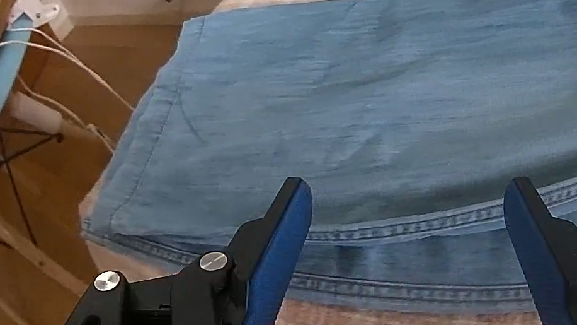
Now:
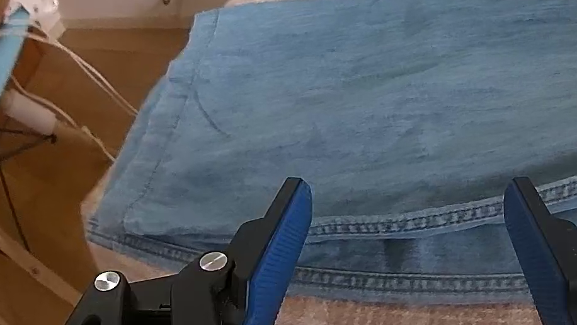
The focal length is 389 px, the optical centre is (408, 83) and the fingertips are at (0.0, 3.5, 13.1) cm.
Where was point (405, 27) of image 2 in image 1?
[376, 33]
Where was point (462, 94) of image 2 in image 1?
[422, 103]
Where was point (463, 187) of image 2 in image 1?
[415, 198]
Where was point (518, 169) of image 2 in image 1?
[472, 181]
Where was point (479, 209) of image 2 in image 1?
[436, 220]
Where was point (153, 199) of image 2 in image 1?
[138, 202]
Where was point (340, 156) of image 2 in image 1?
[302, 164]
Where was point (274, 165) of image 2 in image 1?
[243, 172]
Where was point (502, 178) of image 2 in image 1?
[454, 191]
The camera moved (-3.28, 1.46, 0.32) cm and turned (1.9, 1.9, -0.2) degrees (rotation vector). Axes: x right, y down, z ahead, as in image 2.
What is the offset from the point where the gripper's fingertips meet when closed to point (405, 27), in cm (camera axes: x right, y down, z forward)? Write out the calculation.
Same point in image 1: (376, 33)
Lens distortion: small
With the camera's turn undone = (376, 33) rotated by (-1.9, -1.9, 0.2) degrees = (363, 46)
Parallax in x = 363 - 405 = -42 px
Pixels from centre = 363 - 408 = -45 px
Depth = (focal length · move right - pixels from centre · move ahead) / parallax = (389 · (-3.28) - (-45) · 0.32) / (-42) = (-1275.92 - (-14.4)) / (-42) = -1261.52 / (-42) = 30.0 cm
Right of the camera = (x - centre x) · depth / focal length = (405 - 408) · 30.0 / 389 = -0.2 cm
Down from the camera = (y - centre y) · depth / focal length = (27 - 83) · 30.0 / 389 = -4.3 cm
From the fingertips = (right, down, depth) - fingertips = (-0.2, -4.3, 30.0) - (0.0, 3.5, 13.1) = (-0.2, -7.8, 16.9) cm
Would the fingertips close on that exact spot? no
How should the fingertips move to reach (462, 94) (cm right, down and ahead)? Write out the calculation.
Same point in image 1: (422, 103)
Lens distortion: small
With the camera's turn undone = (422, 103) rotated by (-1.9, -1.9, 0.2) degrees = (409, 116)
Parallax in x = 409 - 462 = -53 px
Pixels from centre = 409 - 408 = 1 px
Depth = (focal length · move right - pixels from centre · move ahead) / parallax = (389 · (-3.28) - 1 · 0.32) / (-53) = (-1275.92 - 0.32) / (-53) = -1276.24 / (-53) = 24.1 cm
Right of the camera = (x - centre x) · depth / focal length = (462 - 408) · 24.1 / 389 = 3.3 cm
Down from the camera = (y - centre y) · depth / focal length = (94 - 83) · 24.1 / 389 = 0.7 cm
From the fingertips = (right, down, depth) - fingertips = (3.3, 0.7, 24.1) - (0.0, 3.5, 13.1) = (3.3, -2.8, 11.0) cm
Would the fingertips close on that exact spot? no
